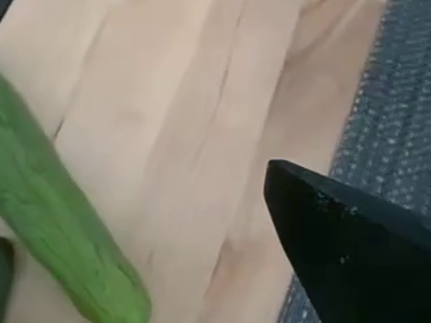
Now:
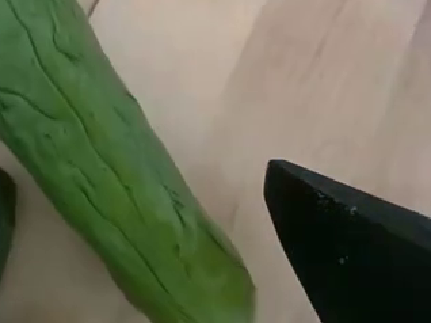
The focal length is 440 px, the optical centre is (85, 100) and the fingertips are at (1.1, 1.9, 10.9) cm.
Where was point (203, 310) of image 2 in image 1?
[112, 305]
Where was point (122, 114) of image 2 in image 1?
[66, 199]
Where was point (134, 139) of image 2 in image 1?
[70, 210]
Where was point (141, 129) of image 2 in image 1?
[77, 207]
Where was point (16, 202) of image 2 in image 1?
[14, 258]
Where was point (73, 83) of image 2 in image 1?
[38, 184]
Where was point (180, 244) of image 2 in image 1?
[99, 270]
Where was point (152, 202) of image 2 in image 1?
[83, 247]
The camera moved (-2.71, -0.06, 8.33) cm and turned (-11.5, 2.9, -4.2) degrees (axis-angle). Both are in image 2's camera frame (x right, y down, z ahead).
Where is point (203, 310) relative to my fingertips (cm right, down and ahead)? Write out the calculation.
Same point in image 1: (112, 305)
Lens distortion: small
Without the rotation = (112, 305) rotated by (11.5, -2.9, 4.2) degrees = (78, 206)
Disparity in x = 78 - 203 = -125 px
Pixels from centre = 78 - 85 = -7 px
Depth = (focal length × move right - pixels from centre × move ahead) / disparity = (440 × (-2.71) - (-7) × 8.33) / (-125) = (-1192.4 - (-58.31)) / (-125) = -1134.09 / (-125) = 9.1 cm
Right of the camera = (x - centre x) × depth / focal length = (203 - 85) × 9.1 / 440 = 2.4 cm
Down from the camera = (y - centre y) × depth / focal length = (310 - 100) × 9.1 / 440 = 4.3 cm
From the fingertips = (right, down, depth) - fingertips = (2.4, 4.3, 9.1) - (1.1, 1.9, 10.9) = (1.3, 2.4, -1.8) cm
If I closed now, would that point be between the fingertips? maybe
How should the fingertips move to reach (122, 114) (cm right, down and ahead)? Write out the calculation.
Same point in image 1: (66, 199)
Lens distortion: small
Without the rotation = (66, 199) rotated by (11.5, -2.9, 4.2) degrees = (40, 107)
Disparity in x = 40 - 122 = -82 px
Pixels from centre = 40 - 85 = -45 px
Depth = (focal length × move right - pixels from centre × move ahead) / disparity = (440 × (-2.71) - (-45) × 8.33) / (-82) = (-1192.4 - (-374.85)) / (-82) = -817.55 / (-82) = 10.0 cm
Right of the camera = (x - centre x) × depth / focal length = (122 - 85) × 10.0 / 440 = 0.8 cm
Down from the camera = (y - centre y) × depth / focal length = (114 - 100) × 10.0 / 440 = 0.3 cm
From the fingertips = (right, down, depth) - fingertips = (0.8, 0.3, 10.0) - (1.1, 1.9, 10.9) = (-0.3, -1.6, -0.9) cm
If I closed now, would that point be between the fingertips? maybe
